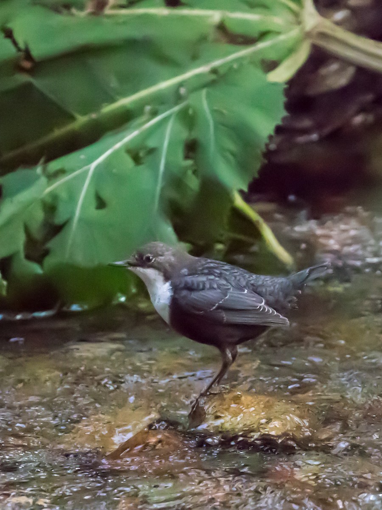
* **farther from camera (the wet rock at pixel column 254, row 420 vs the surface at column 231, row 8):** The surface at column 231, row 8
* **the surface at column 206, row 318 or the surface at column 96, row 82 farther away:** The surface at column 96, row 82
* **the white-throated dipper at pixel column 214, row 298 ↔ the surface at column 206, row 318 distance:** 17 mm
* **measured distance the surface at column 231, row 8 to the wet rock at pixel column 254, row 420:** 458 mm
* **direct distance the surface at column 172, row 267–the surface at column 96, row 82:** 293 mm
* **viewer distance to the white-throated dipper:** 674 mm
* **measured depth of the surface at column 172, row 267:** 691 mm
